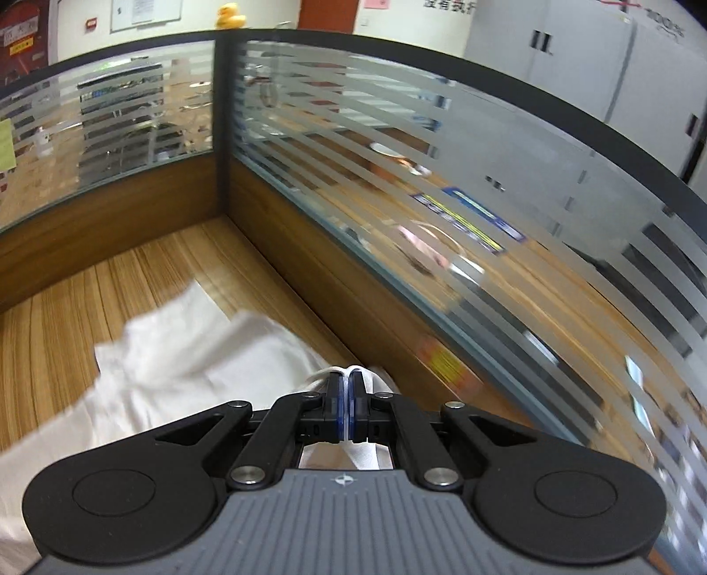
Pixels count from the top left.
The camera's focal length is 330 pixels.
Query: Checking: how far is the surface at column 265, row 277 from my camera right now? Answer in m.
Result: 0.379 meters.
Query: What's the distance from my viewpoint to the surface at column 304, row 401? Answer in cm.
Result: 9.0 centimeters.
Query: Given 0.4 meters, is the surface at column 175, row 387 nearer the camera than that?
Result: Yes.
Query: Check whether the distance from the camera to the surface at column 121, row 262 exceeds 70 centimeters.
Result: No.
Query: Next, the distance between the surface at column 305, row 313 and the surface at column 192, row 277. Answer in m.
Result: 0.142 meters.
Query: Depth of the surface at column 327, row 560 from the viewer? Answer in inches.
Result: 1.4 inches.
